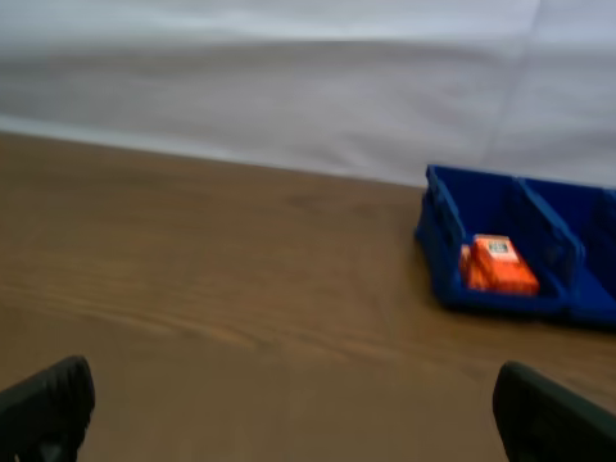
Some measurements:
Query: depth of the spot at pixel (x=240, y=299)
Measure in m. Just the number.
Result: 0.362
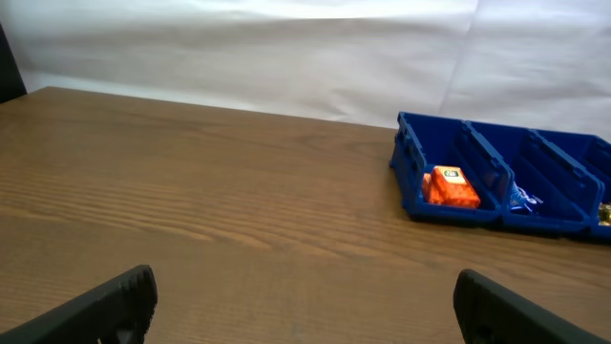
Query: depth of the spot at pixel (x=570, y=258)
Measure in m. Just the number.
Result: 0.351
